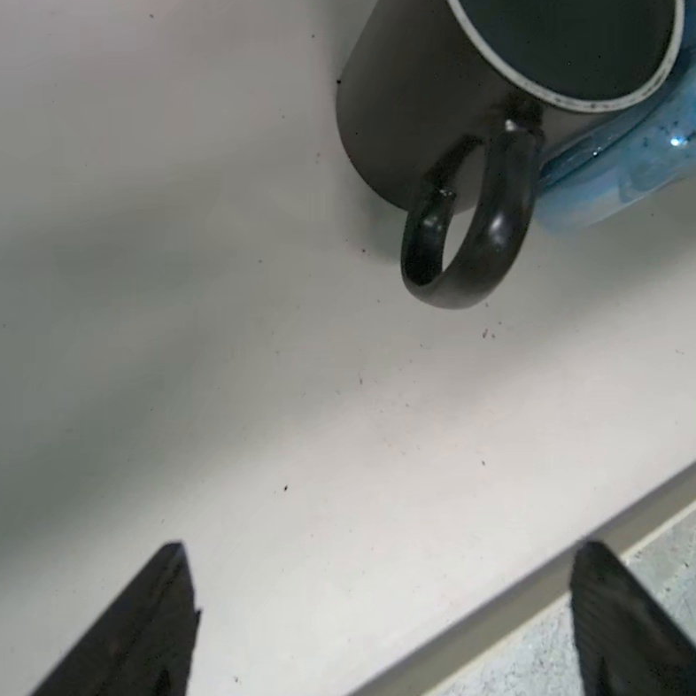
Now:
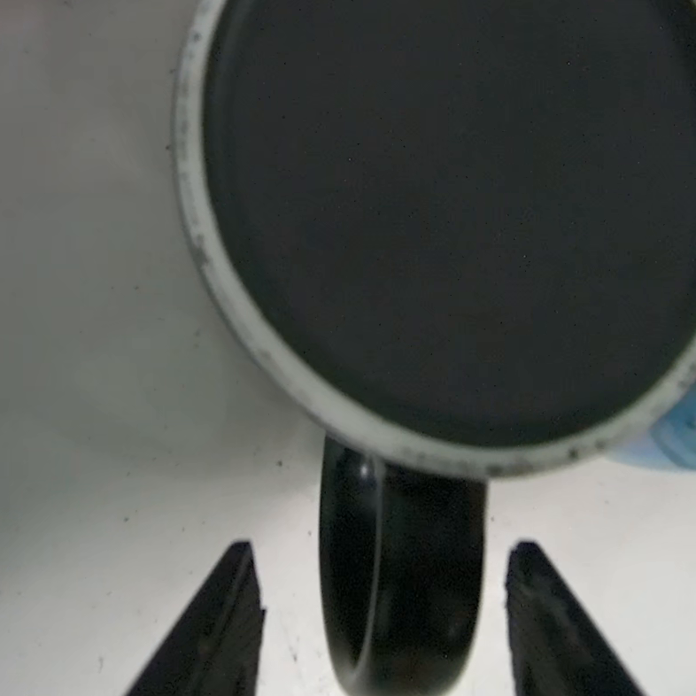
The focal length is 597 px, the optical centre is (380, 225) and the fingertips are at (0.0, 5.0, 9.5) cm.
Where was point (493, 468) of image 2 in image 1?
[557, 99]
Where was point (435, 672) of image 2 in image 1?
[491, 267]
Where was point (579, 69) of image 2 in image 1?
out of view
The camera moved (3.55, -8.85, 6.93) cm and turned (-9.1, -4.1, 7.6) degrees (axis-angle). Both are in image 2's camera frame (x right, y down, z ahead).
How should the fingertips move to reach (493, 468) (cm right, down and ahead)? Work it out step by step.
Match in image 1: (557, 99)
Lens distortion: small
Corrected for the turn = (557, 99) rotated by (9.1, 4.1, -7.6) degrees = (589, -36)
Shift in y = -36 - 468 = -504 px
Pixels from centre = -36 - 225 = -261 px
Depth = (focal length * move down - pixels from centre * move ahead) / shift = (597 * (-8.85) - (-261) * 6.93) / (-504) = (-5283.45 - (-1808.73)) / (-504) = -3474.72 / (-504) = 6.9 cm
Right of the camera ~ 1.3 cm
Down from the camera ~ 2.6 cm
From the fingertips = (right, down, depth) - fingertips = (1.3, 2.6, 6.9) - (0.0, 5.0, 9.5) = (1.3, -2.4, -2.6) cm
Would closing now pinch that exact spot? no
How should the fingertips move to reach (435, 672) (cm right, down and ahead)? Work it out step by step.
Match in image 1: (491, 267)
Lens distortion: small
Corrected for the turn = (491, 267) rotated by (9.1, 4.1, -7.6) degrees = (535, 154)
Shift in y = 154 - 672 = -518 px
Pixels from centre = 154 - 225 = -71 px
Depth = (focal length * move down - pixels from centre * move ahead) / shift = (597 * (-8.85) - (-71) * 6.93) / (-518) = (-5283.45 - (-492.03)) / (-518) = -4791.42 / (-518) = 9.2 cm
Right of the camera ~ 0.9 cm
Down from the camera ~ 6.5 cm
From the fingertips = (right, down, depth) - fingertips = (0.9, 6.5, 9.2) - (0.0, 5.0, 9.5) = (0.9, 1.5, -0.3) cm
Would closing now pinch that exact spot? maybe
